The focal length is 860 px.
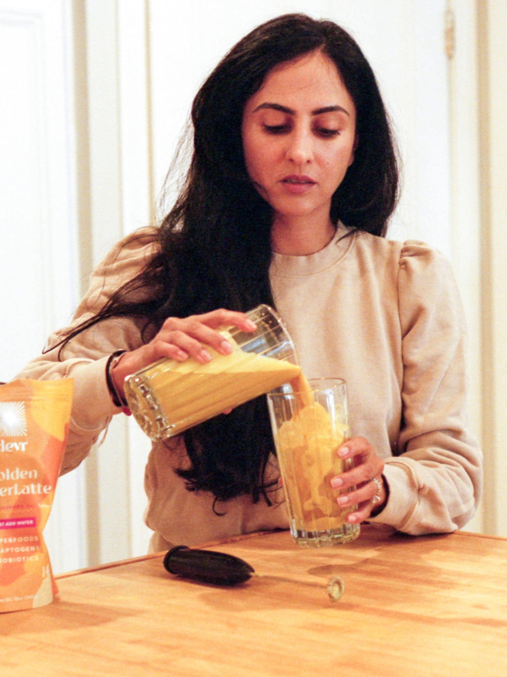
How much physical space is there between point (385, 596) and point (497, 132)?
2255 millimetres

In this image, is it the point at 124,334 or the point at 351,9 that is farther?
the point at 351,9

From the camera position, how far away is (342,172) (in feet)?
4.76

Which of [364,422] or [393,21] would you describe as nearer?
[364,422]

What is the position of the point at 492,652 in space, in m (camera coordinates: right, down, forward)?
(0.20, 0.26, 0.73)

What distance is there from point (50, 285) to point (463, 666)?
6.09 feet

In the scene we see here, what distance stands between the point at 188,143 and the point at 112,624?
3.38 ft

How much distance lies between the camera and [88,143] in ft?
7.70

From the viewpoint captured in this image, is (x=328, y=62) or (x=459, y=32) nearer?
(x=328, y=62)

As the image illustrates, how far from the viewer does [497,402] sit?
9.30 feet

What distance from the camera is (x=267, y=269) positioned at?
1505mm

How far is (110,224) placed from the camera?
93.0 inches

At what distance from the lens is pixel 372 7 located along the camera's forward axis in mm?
2766

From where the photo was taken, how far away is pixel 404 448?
1474mm

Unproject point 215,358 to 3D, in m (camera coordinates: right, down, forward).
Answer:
(-0.04, 0.02, 0.94)

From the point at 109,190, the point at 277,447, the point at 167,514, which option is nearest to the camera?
the point at 277,447

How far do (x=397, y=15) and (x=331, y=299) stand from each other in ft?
5.48

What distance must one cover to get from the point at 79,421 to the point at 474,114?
216 cm

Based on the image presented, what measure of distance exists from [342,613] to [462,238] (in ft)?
7.31

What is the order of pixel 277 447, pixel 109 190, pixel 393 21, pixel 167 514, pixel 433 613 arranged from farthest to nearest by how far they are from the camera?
pixel 393 21 → pixel 109 190 → pixel 167 514 → pixel 277 447 → pixel 433 613

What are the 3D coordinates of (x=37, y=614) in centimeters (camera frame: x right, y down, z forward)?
(-22, 28, 88)

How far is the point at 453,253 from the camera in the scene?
2918mm

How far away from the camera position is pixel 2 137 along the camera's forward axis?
7.55 ft
